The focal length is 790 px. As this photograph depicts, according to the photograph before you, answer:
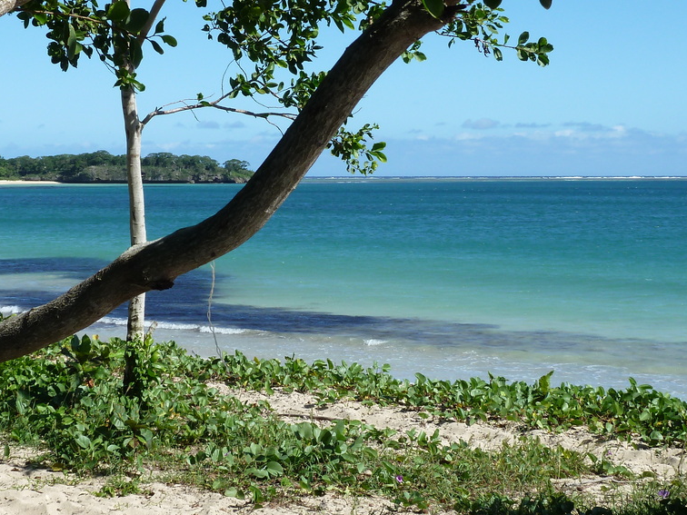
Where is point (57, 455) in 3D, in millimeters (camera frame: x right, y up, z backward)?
(-1957, -1358, -5320)

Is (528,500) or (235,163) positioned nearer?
(528,500)

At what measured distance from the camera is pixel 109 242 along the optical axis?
38.1m

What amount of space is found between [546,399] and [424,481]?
2.81 meters

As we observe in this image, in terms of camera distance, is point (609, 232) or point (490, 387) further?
point (609, 232)

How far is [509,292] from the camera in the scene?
21.2 m

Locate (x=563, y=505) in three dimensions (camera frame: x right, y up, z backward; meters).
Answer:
(1.20, -1.37, -4.57)

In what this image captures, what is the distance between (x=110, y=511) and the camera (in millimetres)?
4532

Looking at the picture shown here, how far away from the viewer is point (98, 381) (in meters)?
6.45

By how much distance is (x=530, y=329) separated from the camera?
15642 mm

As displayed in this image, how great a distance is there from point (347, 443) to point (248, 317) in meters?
10.9

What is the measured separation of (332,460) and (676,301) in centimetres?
1648

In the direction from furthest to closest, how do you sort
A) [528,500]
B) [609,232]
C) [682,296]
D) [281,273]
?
[609,232], [281,273], [682,296], [528,500]

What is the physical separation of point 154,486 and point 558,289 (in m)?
18.3

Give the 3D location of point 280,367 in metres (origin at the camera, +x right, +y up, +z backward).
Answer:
(-0.72, -1.24, -8.95)

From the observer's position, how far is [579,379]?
11487 mm

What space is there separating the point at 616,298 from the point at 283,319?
8.81 m

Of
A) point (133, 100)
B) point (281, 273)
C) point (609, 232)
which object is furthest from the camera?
point (609, 232)

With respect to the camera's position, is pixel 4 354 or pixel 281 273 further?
pixel 281 273

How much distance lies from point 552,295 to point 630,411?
13.7 metres

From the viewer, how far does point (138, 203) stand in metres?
7.64

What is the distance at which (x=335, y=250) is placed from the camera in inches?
1363

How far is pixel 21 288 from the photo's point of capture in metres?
20.9
